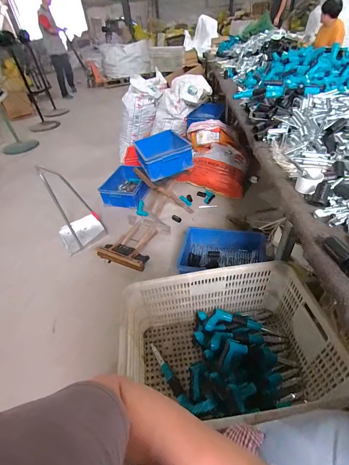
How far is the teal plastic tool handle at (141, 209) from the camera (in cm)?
161.4
